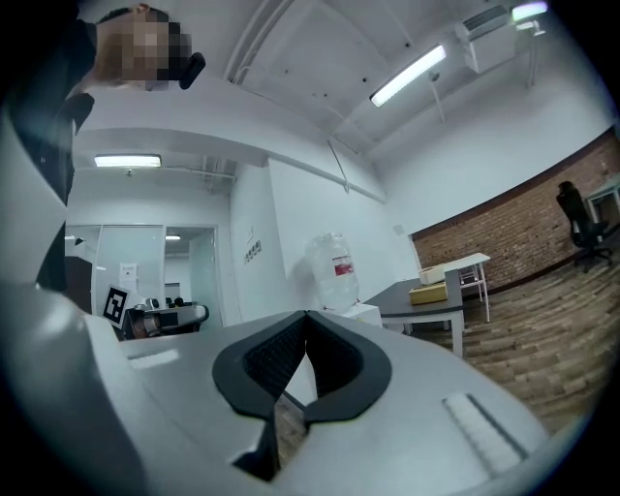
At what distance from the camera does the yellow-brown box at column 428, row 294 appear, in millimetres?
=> 690 millimetres, roughly.
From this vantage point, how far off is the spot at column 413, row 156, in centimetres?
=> I'd estimate 212.0 centimetres.
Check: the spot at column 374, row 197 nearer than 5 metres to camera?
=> yes
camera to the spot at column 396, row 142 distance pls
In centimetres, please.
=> Maybe 220.5 centimetres.
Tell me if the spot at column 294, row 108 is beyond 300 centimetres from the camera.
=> no
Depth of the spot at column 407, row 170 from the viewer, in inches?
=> Somewhere near 88.2 inches.
